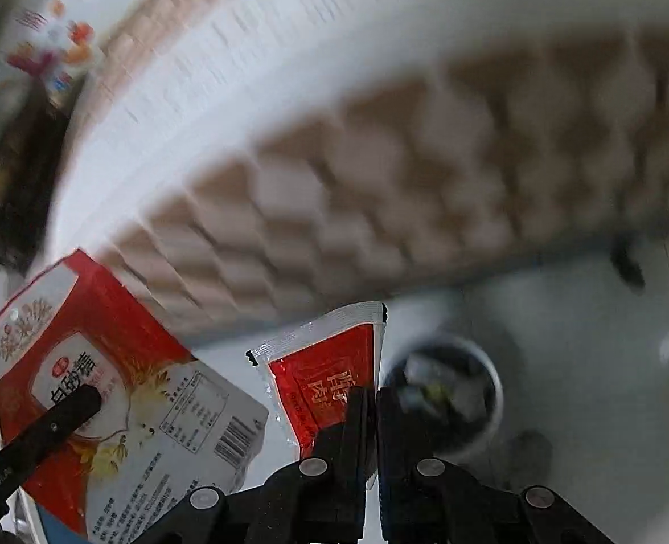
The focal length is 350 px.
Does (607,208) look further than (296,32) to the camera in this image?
Yes

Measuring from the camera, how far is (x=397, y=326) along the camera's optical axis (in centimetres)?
94.4

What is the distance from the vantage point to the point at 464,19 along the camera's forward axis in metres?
0.132

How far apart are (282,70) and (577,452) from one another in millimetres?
957

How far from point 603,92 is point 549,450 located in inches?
33.48

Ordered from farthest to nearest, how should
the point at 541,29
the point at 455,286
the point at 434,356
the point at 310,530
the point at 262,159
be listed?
the point at 455,286, the point at 434,356, the point at 262,159, the point at 541,29, the point at 310,530

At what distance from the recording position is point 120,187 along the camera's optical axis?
0.852 feet

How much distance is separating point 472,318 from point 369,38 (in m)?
0.809

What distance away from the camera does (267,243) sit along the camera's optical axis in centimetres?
31.9

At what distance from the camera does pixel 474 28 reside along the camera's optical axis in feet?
0.429

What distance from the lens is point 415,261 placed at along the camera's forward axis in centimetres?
38.7

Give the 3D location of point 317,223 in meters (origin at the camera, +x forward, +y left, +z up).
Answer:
(0.297, 0.015, 0.042)

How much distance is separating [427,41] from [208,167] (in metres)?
0.153

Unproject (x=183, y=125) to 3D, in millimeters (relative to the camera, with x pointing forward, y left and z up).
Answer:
(222, 111, 107)

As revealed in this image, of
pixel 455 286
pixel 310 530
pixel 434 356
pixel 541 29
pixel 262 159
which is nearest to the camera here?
pixel 310 530

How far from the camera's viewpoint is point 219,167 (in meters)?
0.218

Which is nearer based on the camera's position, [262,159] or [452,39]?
[452,39]

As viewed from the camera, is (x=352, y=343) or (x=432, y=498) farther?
(x=352, y=343)

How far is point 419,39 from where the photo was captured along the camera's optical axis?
142 millimetres

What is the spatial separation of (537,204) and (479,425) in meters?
0.518

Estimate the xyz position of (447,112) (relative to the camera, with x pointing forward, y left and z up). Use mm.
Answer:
(185, -64, 96)

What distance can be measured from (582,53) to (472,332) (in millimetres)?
798

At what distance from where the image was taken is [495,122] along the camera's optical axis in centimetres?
18.9
